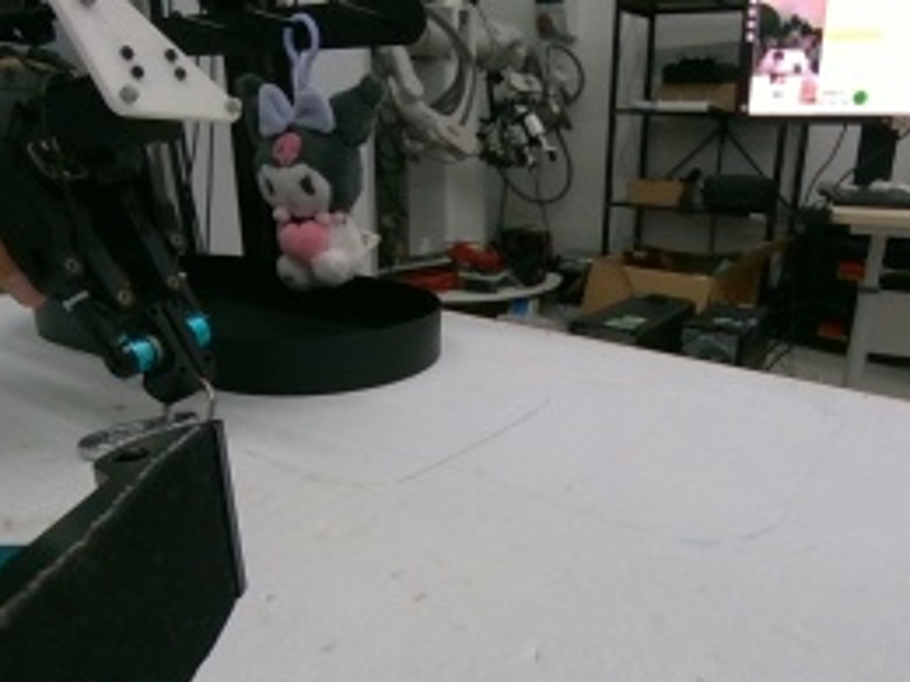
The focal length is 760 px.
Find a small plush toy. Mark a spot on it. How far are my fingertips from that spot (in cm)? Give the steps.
Where the fingertips would meet: pixel (577, 477), depth ≈ 11.2 cm
Small plush toy: pixel (309, 131), depth ≈ 44.3 cm
Forward = object depth - fingertip depth = 44.3 - 11.2 = 33.1 cm
Right of the fingertips ≈ -13.0 cm
Down from the fingertips ≈ -17.8 cm
Distance = √(forward² + right² + down²) = √(33.1² + (-13.0)² + (-17.8)²) = 39.8 cm
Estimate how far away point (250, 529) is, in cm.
26.2
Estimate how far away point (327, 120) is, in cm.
44.2
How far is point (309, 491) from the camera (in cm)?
28.9
